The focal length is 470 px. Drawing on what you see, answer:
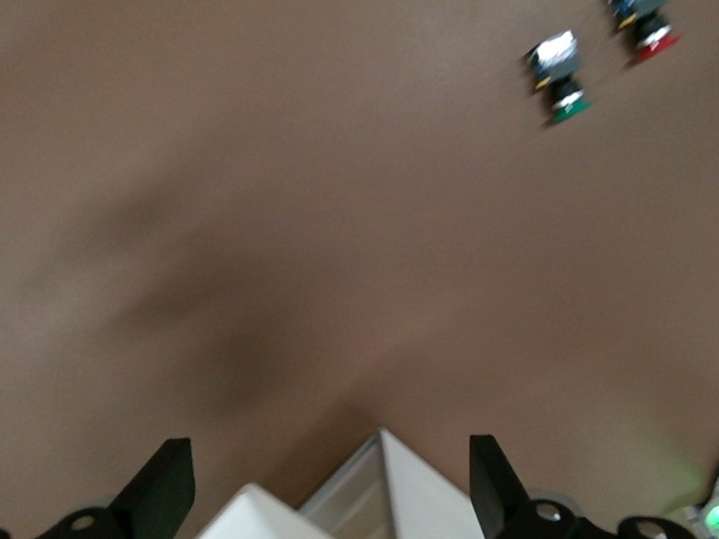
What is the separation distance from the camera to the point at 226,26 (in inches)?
18.44

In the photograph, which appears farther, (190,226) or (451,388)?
(451,388)

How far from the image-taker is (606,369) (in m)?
0.564

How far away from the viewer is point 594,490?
60.3 centimetres

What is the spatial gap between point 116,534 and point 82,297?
0.496m

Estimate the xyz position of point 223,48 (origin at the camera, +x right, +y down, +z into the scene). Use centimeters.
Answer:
(-13.7, -22.3, 47.3)

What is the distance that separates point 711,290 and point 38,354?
78.5 centimetres

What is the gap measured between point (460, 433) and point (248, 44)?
50.0cm

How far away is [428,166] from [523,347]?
0.241m

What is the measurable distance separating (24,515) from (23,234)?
0.356 metres

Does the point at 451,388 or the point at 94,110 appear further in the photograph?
the point at 451,388

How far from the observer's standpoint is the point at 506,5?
1.545 ft

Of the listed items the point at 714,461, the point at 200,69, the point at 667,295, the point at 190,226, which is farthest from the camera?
the point at 714,461

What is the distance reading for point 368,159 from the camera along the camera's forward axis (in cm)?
50.2

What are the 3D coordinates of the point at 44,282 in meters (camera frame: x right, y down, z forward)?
(-0.348, 0.015, 0.517)

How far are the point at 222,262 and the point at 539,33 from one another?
0.411m

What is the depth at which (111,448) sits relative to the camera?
56.5 cm

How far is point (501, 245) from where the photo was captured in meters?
0.527

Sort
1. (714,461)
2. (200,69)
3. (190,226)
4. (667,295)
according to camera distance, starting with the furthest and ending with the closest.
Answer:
(714,461), (667,295), (190,226), (200,69)

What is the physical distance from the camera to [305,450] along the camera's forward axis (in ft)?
1.880

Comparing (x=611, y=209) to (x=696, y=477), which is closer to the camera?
(x=611, y=209)

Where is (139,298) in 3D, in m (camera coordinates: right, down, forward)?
(-0.246, 0.033, 0.525)

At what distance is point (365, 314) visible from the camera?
1.770 feet
